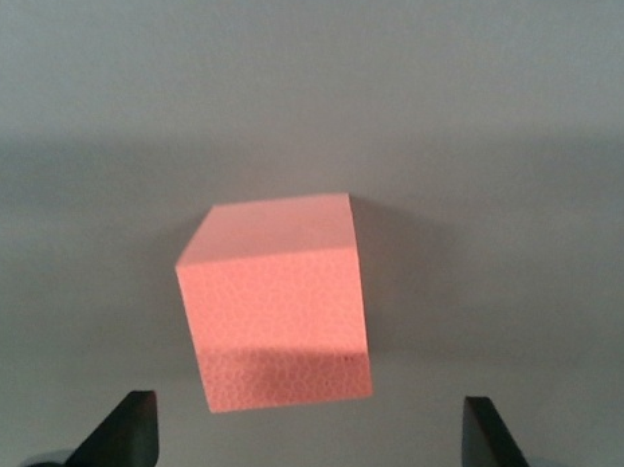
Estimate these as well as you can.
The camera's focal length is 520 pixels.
Q1. To line the hand up with the orange block at column 277, row 298, how far left or right, and how far up or down, in cm? Not visible? Then just say 'none'.
A1. left by 1.2 cm, up by 3.7 cm

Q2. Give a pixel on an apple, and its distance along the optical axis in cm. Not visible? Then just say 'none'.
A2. none

